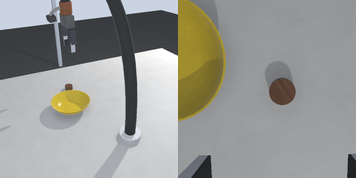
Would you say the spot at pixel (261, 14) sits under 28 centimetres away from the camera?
no

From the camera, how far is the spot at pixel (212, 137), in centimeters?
39.9

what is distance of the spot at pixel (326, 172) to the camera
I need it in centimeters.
39.8

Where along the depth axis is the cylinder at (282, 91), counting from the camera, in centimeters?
36.1

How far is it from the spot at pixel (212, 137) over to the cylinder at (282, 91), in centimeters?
14.9

